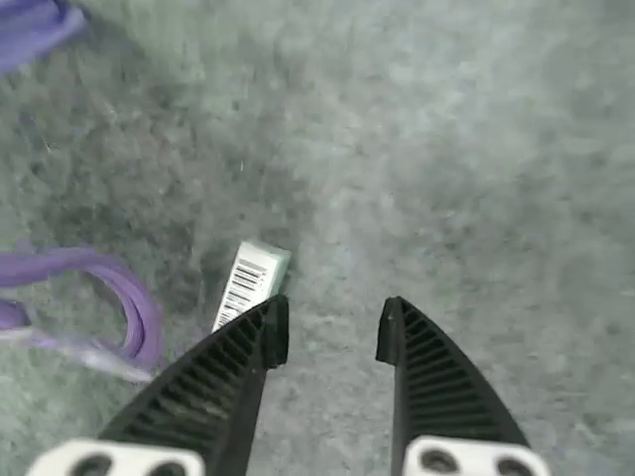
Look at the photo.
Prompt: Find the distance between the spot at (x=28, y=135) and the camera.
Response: 18.5cm

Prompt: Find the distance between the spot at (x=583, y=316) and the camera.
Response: 15.5cm

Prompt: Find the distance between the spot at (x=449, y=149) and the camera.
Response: 16.1cm

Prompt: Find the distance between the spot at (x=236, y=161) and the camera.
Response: 17.2cm

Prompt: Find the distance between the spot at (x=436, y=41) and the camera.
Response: 16.3cm

